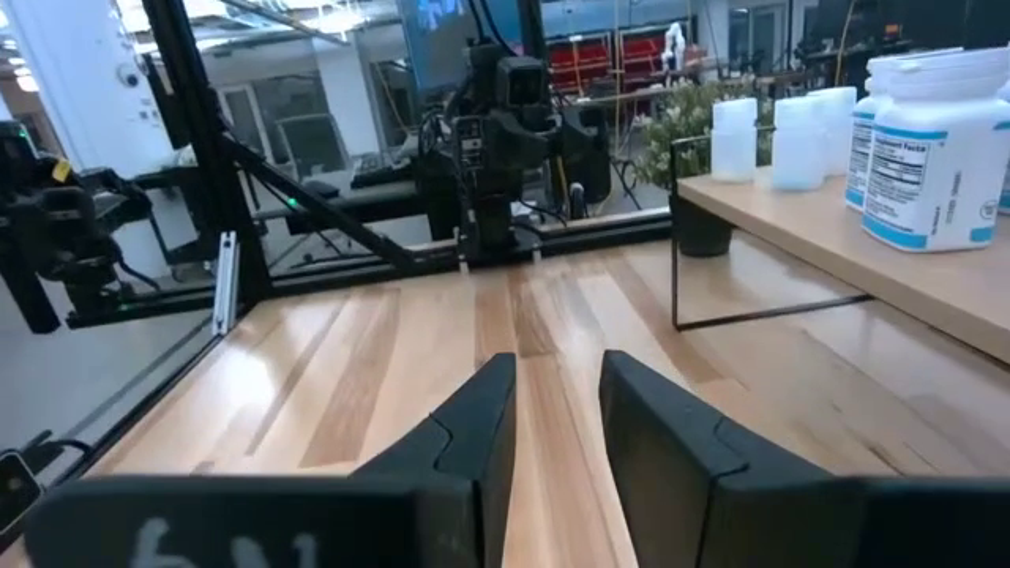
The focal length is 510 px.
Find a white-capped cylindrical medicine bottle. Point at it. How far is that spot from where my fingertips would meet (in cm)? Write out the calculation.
Where the fingertips would meet: at (563, 377), depth ≈ 10.9 cm
White-capped cylindrical medicine bottle: at (941, 128), depth ≈ 21.5 cm
Ahead = object depth − fingertip depth = 21.5 − 10.9 = 10.6 cm
Right of the fingertips ≈ 17.1 cm
Down from the fingertips ≈ -8.7 cm
Total distance = √(ahead² + right² + down²) = √(10.6² + 17.1² + (-8.7)²) = 21.9 cm
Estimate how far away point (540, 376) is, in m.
0.454
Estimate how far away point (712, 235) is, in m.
0.656
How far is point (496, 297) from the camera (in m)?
0.645
